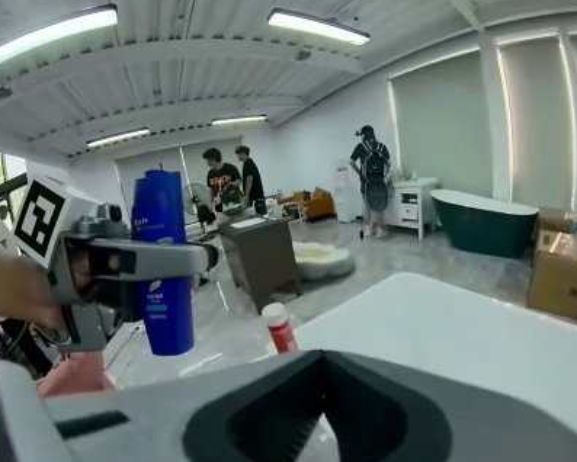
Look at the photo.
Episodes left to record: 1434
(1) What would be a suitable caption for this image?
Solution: Gripping a bottle in a busy indoor space
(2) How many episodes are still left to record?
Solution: 1434 episodes
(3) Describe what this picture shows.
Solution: A gripper holds a blue bottle near a white table in a bright room, with three people, a bathtub and cardboard boxes in the background.
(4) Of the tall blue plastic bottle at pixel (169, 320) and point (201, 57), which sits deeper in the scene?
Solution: Point (201, 57)
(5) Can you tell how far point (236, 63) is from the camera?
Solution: 2.71m
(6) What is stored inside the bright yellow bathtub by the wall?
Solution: The bathtub is dark green, not yellow.
